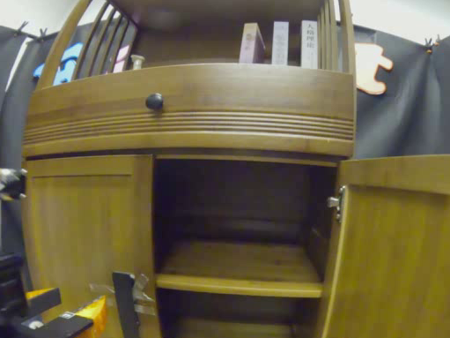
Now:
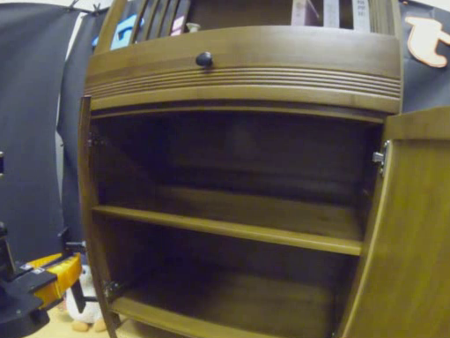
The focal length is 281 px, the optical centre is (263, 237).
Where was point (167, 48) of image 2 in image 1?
[114, 86]
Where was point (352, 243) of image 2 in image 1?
[311, 286]
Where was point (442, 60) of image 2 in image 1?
[381, 86]
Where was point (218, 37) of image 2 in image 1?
[169, 76]
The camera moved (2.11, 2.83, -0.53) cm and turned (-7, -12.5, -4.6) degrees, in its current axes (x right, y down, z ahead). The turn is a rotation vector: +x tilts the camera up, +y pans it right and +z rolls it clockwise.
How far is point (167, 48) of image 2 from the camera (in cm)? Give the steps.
In image 1: (114, 86)
Lens distortion: too large to triangulate
Depth by eye ≈ 29.3 cm
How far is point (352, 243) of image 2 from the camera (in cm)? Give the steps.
In image 1: (311, 286)
Lens distortion: too large to triangulate
Depth by eye ≈ 34.2 cm
